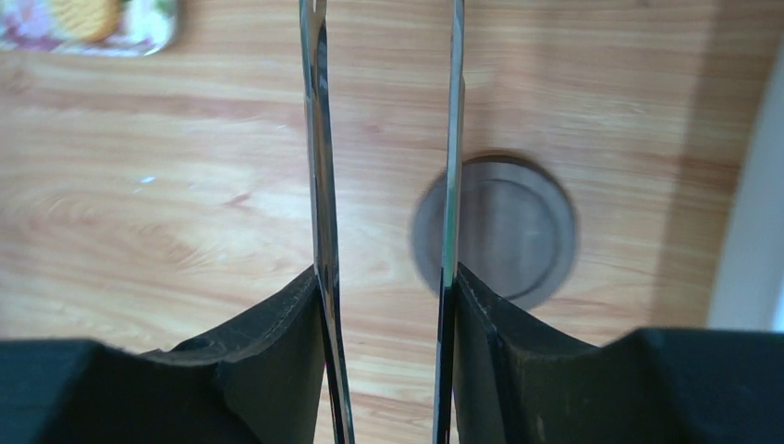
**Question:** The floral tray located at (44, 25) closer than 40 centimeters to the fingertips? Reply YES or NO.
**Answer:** YES

